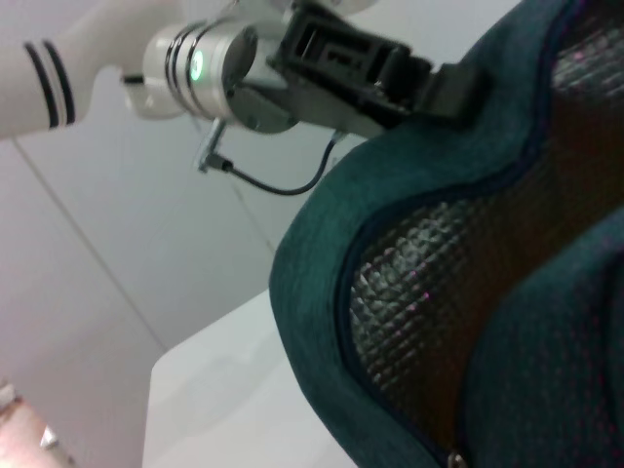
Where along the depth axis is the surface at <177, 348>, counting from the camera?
Approx. 2.2 feet
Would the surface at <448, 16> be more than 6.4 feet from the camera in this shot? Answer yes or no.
No
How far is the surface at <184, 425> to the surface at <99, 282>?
Approx. 3.5 feet
